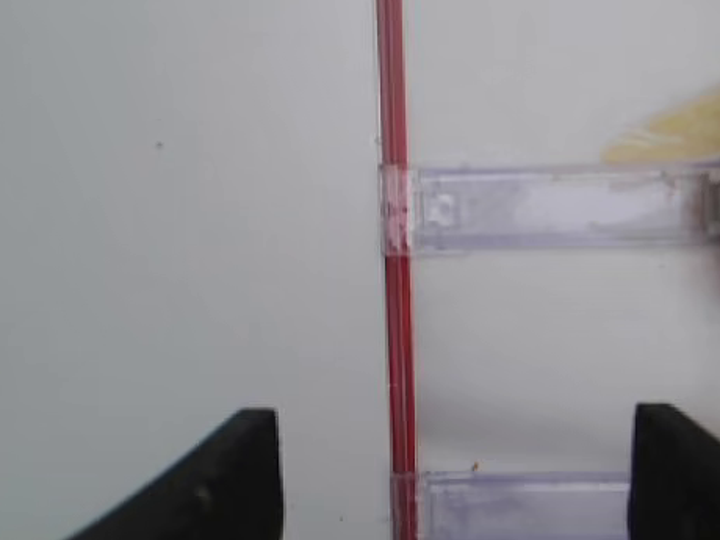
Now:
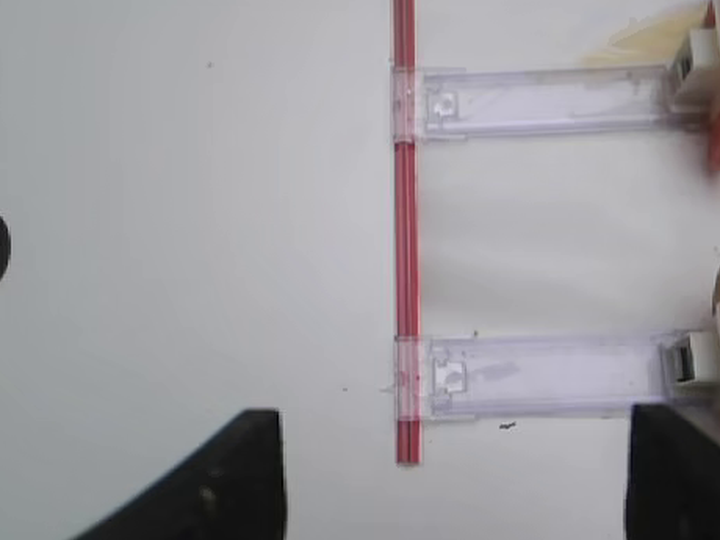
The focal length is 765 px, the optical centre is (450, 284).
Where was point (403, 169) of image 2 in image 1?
[395, 287]
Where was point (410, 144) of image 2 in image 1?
[404, 257]
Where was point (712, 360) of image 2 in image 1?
out of view
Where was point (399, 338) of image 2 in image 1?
[395, 475]
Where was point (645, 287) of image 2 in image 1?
hidden
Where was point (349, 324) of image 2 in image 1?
[344, 456]
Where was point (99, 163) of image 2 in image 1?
[50, 270]
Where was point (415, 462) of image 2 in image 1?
out of view
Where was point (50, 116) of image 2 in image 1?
out of view
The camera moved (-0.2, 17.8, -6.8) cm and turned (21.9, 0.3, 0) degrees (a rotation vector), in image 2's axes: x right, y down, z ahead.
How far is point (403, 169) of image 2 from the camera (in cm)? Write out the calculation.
In image 1: (395, 287)
Lens distortion: small
With the camera's turn undone = (395, 287) rotated by (-21.9, -0.3, 0) degrees = (386, 595)
Disparity in y = 595 - 169 = 426 px
Pixels from centre = 595 - 284 = 311 px
Depth = (focal length * move down - pixels from centre * move ahead) / disparity = (765 * 17.8 - 311 * (-6.8)) / 426 = (13617 - (-2114.8)) / 426 = 15731.8 / 426 = 36.9 cm
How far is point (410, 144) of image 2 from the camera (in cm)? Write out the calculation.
In image 1: (404, 257)
Lens distortion: small
With the camera's turn undone = (404, 257) rotated by (-21.9, -0.3, 0) degrees = (397, 561)
Disparity in y = 561 - 144 = 417 px
Pixels from centre = 561 - 284 = 277 px
Depth = (focal length * move down - pixels from centre * move ahead) / disparity = (765 * 17.8 - 277 * (-6.8)) / 417 = (13617 - (-1883.6)) / 417 = 15500.6 / 417 = 37.2 cm
